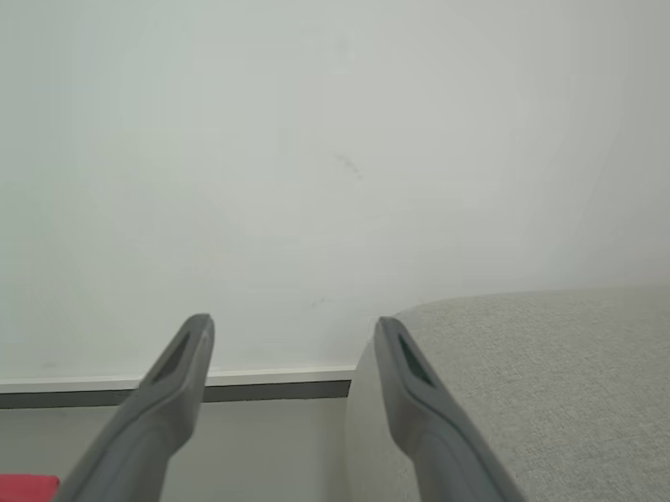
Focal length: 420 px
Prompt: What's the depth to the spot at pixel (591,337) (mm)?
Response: 345 mm

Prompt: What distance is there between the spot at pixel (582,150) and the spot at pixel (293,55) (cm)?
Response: 43.8 cm

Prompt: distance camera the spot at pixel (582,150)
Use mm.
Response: 647 mm

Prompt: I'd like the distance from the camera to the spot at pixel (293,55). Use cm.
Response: 56.6 cm

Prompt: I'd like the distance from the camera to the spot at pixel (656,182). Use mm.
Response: 675 mm

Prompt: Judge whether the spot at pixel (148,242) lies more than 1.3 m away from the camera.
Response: no

